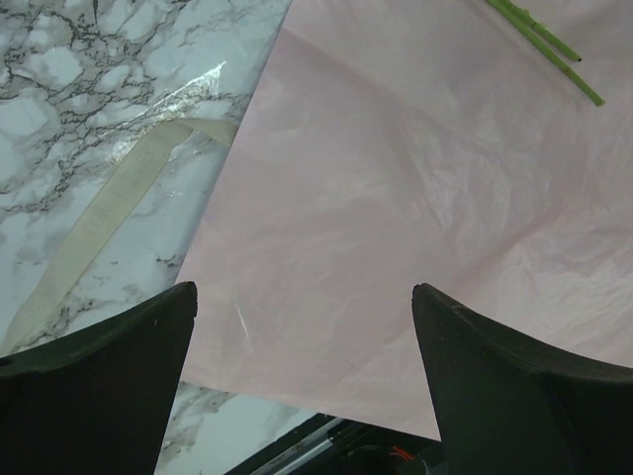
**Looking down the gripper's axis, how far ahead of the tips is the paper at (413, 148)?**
6.8 in

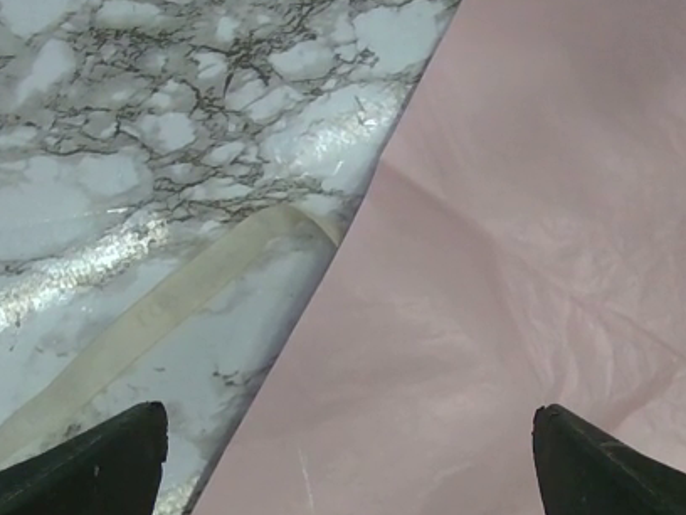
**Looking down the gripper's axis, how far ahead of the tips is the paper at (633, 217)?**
11.9 in

